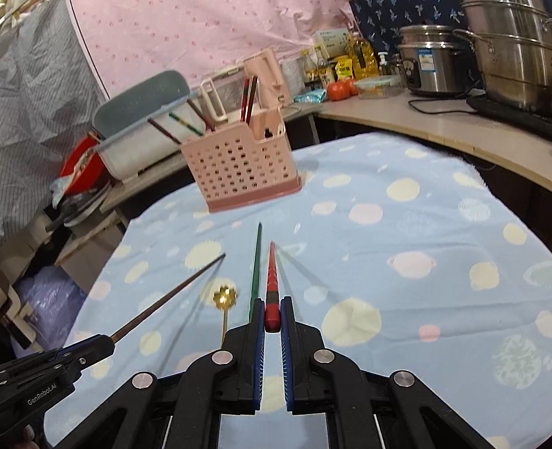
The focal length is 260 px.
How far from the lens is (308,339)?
83 millimetres

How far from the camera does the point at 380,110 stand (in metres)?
0.665

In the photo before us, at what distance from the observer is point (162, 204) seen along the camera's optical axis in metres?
0.640

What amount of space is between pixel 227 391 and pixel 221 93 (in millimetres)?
1149

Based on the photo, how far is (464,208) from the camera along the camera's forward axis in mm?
276

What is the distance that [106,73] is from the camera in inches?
30.46

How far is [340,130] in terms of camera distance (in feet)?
2.806

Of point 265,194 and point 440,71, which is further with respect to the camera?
point 440,71

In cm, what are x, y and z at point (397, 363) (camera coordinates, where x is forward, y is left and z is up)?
(16.3, -9.5, -10.5)

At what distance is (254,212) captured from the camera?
43.6 centimetres

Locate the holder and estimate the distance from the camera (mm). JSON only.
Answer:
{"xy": [242, 167], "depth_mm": 435}

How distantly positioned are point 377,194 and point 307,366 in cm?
34.1

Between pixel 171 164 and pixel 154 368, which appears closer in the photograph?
pixel 154 368

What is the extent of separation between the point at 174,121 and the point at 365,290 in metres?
0.787

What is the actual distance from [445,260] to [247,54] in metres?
1.144

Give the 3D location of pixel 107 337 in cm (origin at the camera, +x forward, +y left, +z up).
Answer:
(16.9, 14.3, -9.3)

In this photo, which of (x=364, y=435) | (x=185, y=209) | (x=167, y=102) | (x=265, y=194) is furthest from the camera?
(x=167, y=102)

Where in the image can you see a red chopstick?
[272,279]

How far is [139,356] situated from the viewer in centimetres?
24.3
